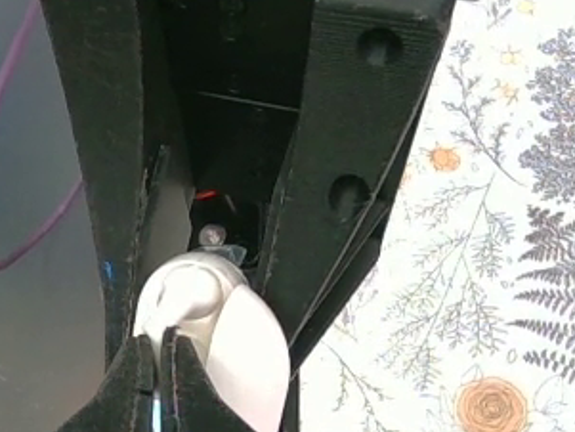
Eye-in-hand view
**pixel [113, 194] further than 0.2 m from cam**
no

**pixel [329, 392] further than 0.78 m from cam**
no

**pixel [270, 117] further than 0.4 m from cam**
no

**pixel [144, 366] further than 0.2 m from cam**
no

